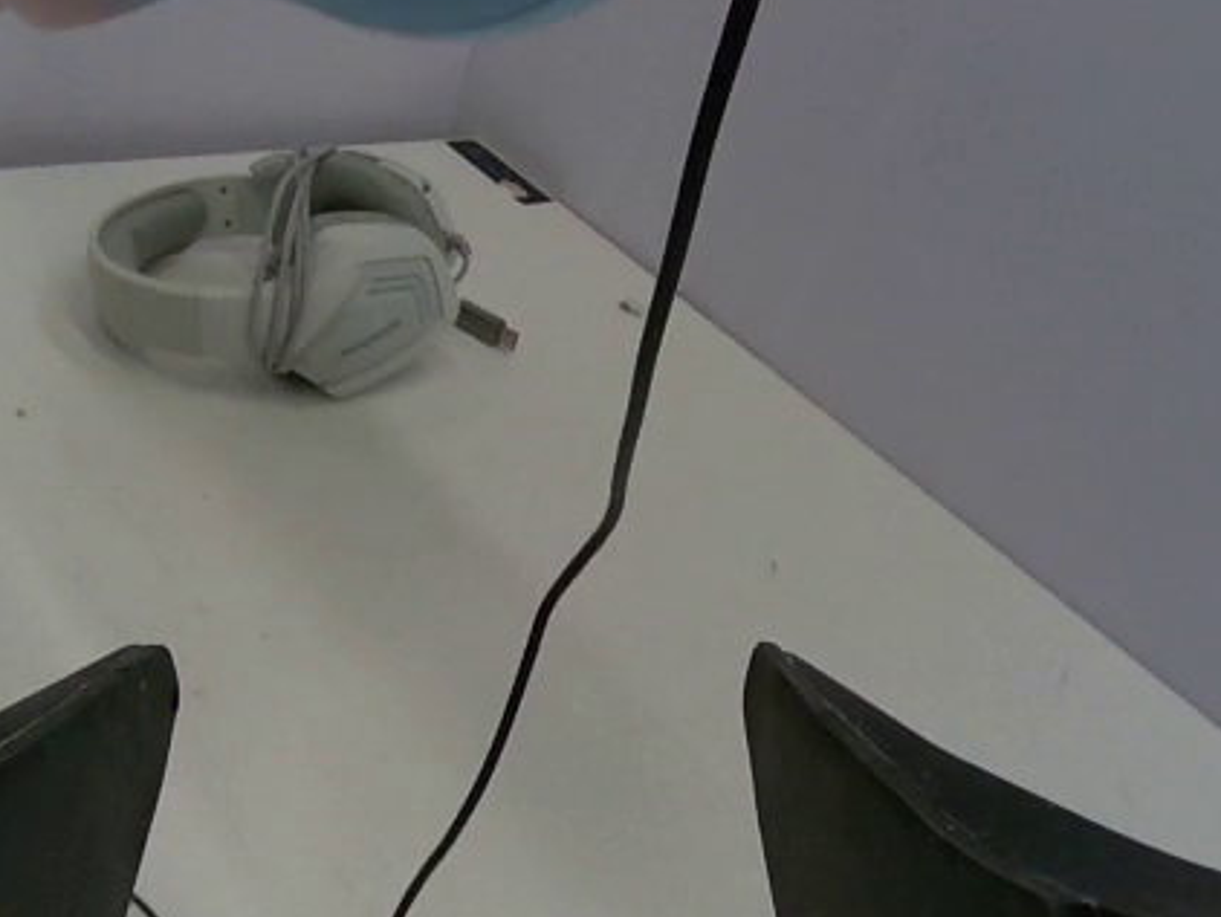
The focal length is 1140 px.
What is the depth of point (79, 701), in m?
0.117
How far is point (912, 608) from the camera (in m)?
0.646
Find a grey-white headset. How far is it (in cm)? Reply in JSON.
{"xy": [313, 264], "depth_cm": 59.1}
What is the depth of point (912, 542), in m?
0.697
